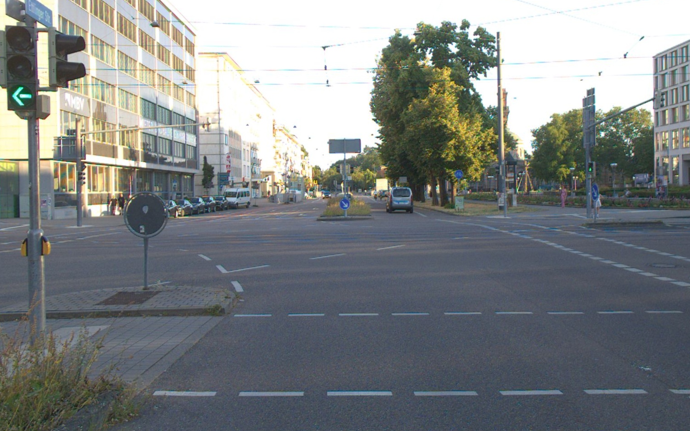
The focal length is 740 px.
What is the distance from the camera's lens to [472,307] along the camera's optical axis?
1019cm

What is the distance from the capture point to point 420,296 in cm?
1133

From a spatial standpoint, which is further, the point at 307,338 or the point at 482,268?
the point at 482,268

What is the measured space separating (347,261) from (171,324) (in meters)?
7.83

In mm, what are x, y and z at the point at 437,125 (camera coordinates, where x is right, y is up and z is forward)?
(7375, 6826, 58090)

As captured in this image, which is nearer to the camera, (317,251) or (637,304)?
(637,304)

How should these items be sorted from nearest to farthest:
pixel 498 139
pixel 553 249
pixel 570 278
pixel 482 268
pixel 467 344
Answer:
pixel 467 344 < pixel 570 278 < pixel 482 268 < pixel 553 249 < pixel 498 139

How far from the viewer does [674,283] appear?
1264cm

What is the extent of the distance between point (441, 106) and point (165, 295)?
161 feet

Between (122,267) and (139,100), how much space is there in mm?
60292

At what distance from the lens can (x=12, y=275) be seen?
51.4 ft

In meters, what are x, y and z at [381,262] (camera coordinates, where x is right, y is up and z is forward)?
(0.81, -0.99, 16.39)

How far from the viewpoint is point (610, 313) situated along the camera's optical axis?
9617mm

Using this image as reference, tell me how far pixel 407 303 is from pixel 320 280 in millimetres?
3070

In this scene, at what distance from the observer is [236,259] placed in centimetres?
1751

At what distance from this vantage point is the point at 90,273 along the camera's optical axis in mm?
15458

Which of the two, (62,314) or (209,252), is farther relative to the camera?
(209,252)

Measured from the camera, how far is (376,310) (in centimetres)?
1012

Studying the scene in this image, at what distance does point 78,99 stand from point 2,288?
4670 cm

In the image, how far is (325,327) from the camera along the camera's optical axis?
28.8 feet

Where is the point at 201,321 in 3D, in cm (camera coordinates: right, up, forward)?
(-177, -124, 920)

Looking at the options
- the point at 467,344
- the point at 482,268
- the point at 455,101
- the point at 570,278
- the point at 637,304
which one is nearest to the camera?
the point at 467,344

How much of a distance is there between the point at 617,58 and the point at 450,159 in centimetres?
3487
